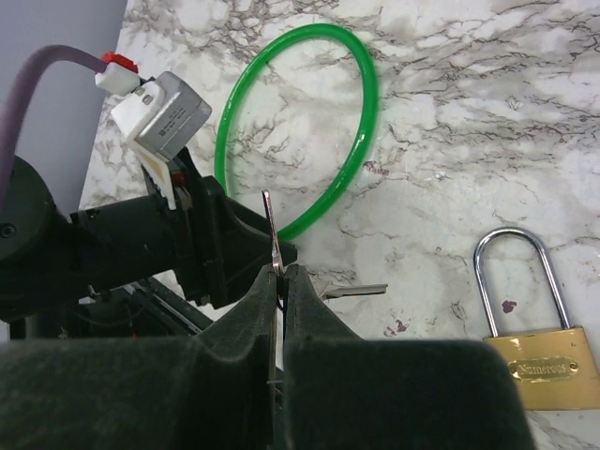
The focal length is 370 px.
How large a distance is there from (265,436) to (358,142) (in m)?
0.274

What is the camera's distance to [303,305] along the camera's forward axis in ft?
0.328

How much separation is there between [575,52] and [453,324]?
200 millimetres

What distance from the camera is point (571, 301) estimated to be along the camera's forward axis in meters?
0.228

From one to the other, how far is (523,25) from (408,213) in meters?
0.154

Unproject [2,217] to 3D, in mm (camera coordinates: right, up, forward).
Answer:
(-125, 4, 151)

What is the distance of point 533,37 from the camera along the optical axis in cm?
25.2

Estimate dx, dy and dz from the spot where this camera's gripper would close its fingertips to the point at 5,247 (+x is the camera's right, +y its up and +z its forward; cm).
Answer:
(-11.7, 1.1, 0.1)

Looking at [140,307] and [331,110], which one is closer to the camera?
[331,110]

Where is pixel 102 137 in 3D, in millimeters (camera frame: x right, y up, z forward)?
(-332, 150, 604)

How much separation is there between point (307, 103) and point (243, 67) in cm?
11.0

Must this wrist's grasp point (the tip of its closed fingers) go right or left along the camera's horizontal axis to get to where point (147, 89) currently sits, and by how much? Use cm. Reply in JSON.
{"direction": "left", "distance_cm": 7.8}

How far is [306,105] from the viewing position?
36.2cm

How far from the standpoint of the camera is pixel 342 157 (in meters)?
0.333

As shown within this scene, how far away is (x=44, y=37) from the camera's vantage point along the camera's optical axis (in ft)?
1.859

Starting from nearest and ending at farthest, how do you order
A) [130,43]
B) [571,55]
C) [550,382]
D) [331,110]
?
[550,382]
[571,55]
[331,110]
[130,43]

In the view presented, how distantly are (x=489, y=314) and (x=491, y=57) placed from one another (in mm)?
185

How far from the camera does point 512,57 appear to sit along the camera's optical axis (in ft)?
0.848

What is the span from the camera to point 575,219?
230mm

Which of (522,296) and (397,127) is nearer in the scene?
(522,296)

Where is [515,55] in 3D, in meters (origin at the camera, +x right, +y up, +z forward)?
(0.150, 0.122, 0.257)

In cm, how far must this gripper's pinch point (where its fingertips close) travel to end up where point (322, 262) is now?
18.9

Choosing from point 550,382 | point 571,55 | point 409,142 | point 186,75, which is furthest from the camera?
point 186,75

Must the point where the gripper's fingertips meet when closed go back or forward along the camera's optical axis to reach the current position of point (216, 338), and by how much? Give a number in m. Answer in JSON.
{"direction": "back", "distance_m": 0.072}

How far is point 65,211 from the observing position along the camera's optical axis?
668 millimetres

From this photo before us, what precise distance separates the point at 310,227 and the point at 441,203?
0.394 feet

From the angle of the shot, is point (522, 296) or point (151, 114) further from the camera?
point (522, 296)
